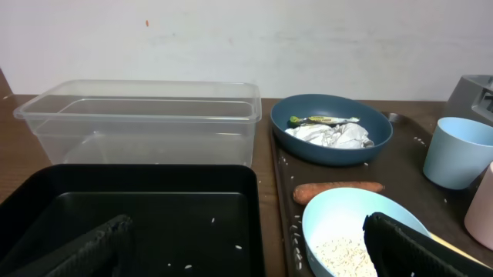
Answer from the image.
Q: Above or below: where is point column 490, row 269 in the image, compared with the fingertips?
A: below
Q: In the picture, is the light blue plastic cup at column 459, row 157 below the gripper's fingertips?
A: no
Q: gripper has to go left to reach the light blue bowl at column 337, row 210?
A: no
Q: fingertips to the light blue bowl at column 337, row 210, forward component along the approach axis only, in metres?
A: approximately 0.137 metres
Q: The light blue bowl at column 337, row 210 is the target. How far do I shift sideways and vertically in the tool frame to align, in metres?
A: right: 0.096 metres / down: 0.115 metres
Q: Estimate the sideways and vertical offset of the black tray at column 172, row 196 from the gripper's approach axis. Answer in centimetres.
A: left: 10.0 centimetres / down: 14.2 centimetres
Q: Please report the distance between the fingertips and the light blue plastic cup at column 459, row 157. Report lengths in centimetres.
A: approximately 35.4 centimetres
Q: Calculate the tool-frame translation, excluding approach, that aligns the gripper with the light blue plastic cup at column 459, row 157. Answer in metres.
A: right: 0.273 metres / down: 0.090 metres
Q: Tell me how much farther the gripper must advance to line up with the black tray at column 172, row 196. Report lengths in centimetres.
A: approximately 19.2 centimetres
